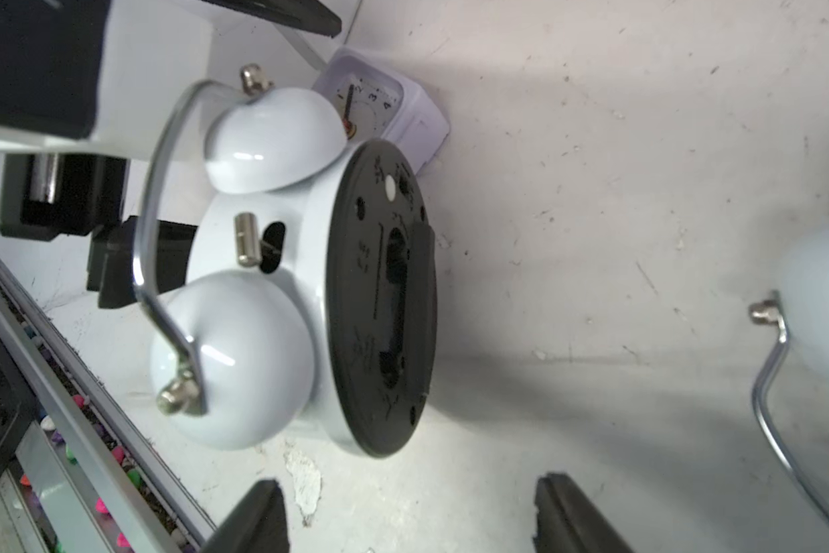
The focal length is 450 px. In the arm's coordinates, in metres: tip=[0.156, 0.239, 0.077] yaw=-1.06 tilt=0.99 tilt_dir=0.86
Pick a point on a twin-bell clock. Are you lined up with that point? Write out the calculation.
Twin-bell clock: pixel (328, 282)
Where the gripper would land if it went straight down: (501, 492)
Offset right in the image: about -0.010 m
Offset up in the image: about 0.040 m
Image right, in the arm's axes = (cos(yaw), sin(yaw)) = (cos(-1.06), sin(-1.06)) = (0.489, -0.872)
Image up, in the arm's axes = (-sin(yaw), cos(yaw)) = (0.872, 0.489)
Move = offset right * image right + offset up * image up = -0.010 * (0.489, -0.872) + 0.040 * (0.872, 0.489) = (0.030, 0.028) m
New position = tip + move = (0.156, 0.239) + (0.030, 0.028) = (0.186, 0.267) m
Length of the move = sqrt(0.030^2 + 0.028^2) = 0.041 m
Lined up (within 0.02 m)? 0.041 >= 0.02, so no
